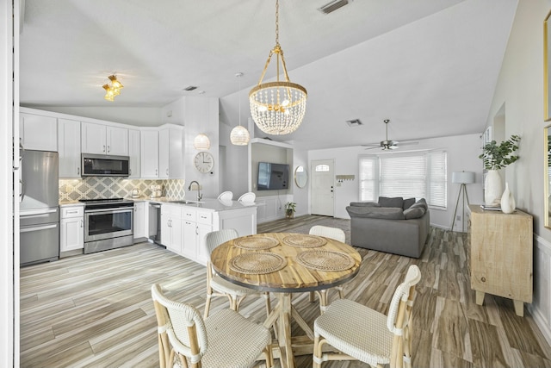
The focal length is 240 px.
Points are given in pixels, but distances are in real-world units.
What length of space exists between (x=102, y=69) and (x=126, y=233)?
111 inches

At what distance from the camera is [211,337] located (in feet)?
4.23

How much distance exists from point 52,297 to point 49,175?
77.6 inches

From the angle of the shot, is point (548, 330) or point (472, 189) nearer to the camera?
point (548, 330)

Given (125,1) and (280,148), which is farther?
(280,148)

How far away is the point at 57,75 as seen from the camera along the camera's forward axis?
321 cm

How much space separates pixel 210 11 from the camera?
7.66 ft

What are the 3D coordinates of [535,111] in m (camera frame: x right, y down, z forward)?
(2.36, -0.66, 2.17)

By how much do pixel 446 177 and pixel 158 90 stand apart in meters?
6.89

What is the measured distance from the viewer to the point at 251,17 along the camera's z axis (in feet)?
8.15

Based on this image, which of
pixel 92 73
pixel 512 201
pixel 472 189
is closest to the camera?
pixel 512 201

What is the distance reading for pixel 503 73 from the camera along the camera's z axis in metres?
3.41

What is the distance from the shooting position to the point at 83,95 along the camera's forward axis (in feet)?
13.0

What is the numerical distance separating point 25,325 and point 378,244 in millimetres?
4611

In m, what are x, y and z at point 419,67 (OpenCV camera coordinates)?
(2.32, -1.87, 3.83)

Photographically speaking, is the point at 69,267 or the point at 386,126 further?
the point at 386,126

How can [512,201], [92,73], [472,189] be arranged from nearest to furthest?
1. [512,201]
2. [92,73]
3. [472,189]

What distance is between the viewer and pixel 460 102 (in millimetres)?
4555

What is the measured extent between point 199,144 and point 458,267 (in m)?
4.72

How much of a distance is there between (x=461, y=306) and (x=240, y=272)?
2.48m

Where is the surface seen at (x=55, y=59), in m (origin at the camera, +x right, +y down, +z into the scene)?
(-2.60, -1.48, 2.82)

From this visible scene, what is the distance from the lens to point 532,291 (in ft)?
7.22

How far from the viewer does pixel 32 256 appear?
3.49m
